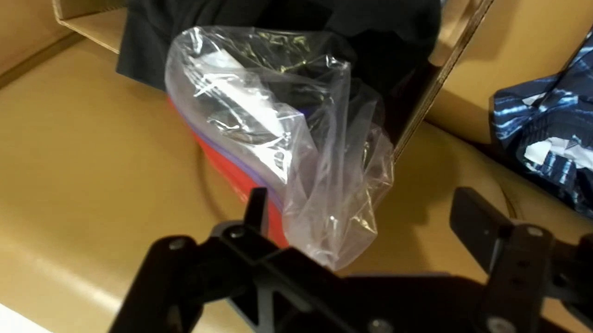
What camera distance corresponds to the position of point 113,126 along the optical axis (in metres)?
0.354

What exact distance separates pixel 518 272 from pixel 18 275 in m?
0.359

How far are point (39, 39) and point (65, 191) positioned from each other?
0.209 meters

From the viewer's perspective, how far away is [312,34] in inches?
11.68

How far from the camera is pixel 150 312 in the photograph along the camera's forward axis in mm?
80

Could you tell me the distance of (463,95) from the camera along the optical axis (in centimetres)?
54.1

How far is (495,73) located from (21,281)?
0.622m

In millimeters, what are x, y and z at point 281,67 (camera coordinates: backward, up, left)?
(-284, 84, 14)

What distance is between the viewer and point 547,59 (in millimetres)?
481

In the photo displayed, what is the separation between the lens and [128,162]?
33.4 cm

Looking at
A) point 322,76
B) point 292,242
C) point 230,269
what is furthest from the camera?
point 322,76

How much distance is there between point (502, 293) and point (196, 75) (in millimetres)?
264

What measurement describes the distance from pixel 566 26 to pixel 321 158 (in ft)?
1.427

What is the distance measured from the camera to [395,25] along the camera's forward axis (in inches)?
11.06

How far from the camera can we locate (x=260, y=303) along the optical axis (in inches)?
3.88

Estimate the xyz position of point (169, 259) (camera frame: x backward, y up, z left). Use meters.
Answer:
(-0.100, -0.027, 0.038)

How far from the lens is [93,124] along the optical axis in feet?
1.152

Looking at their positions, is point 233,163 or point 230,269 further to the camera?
point 233,163

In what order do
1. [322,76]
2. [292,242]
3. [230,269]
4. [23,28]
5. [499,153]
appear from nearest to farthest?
1. [230,269]
2. [292,242]
3. [322,76]
4. [23,28]
5. [499,153]

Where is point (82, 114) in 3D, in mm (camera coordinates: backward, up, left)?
(-355, 56, 225)

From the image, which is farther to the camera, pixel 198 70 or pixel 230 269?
pixel 198 70

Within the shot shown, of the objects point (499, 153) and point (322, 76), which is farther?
point (499, 153)

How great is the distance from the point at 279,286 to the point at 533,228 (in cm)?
9.2
